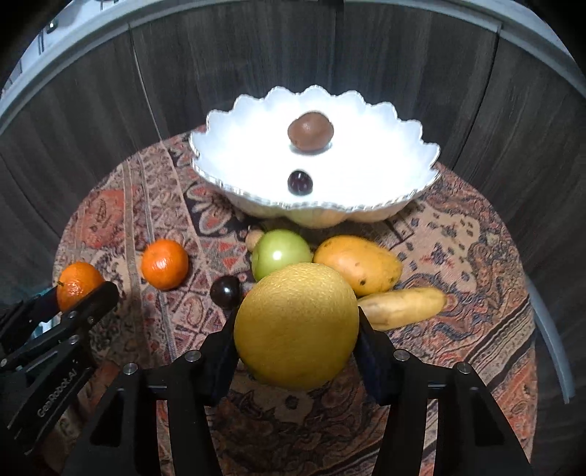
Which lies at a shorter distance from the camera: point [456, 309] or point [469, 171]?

point [456, 309]

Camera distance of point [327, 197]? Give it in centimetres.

23.9

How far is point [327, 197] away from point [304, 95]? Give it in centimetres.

20.3

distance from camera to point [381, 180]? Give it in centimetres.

25.2

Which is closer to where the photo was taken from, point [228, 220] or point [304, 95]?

point [228, 220]

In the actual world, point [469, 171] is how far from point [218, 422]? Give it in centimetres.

46.7

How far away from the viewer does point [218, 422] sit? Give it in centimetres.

12.4

